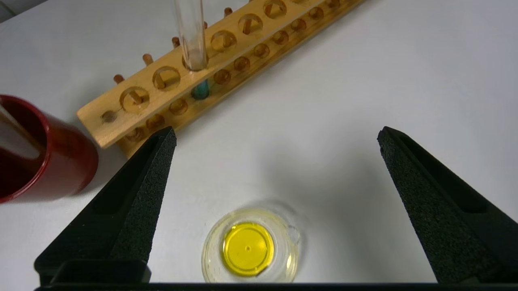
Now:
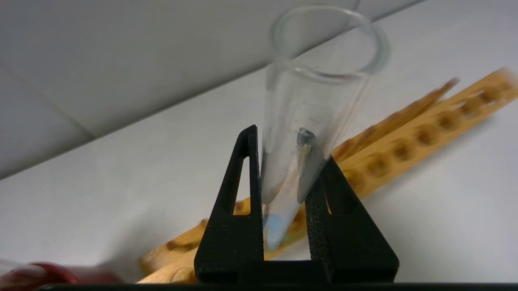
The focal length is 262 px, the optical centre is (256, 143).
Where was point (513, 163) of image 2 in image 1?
[439, 14]
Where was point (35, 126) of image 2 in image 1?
out of view
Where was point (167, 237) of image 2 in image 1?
hidden
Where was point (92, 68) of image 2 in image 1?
out of view
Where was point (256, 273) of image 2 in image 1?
on the gripper
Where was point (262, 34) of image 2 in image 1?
out of view
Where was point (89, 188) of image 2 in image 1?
[40, 58]
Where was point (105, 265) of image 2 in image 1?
[72, 124]
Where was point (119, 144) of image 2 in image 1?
[61, 12]
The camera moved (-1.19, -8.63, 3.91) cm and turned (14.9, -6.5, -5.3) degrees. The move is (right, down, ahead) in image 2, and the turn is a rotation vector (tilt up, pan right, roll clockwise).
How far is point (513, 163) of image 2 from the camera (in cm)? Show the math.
Match in image 1: (439, 14)
Lens distortion: small
Without the rotation = (439, 14) rotated by (-14.9, 6.5, 5.3) degrees = (477, 101)
Shift in y = 101 − 163 = -62 px
Pixels from centre = 101 − 143 = -42 px
Depth = (focal length × move down − pixels from centre × move ahead) ÷ shift = (262 × (-8.63) − (-42) × 3.91) ÷ (-62) = (-2261.06 − (-164.22)) ÷ (-62) = -2096.84 ÷ (-62) = 33.8 cm
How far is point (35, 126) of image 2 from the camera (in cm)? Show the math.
Match in image 1: out of view, so can't triangulate
Estimated depth ≈ 26.8 cm
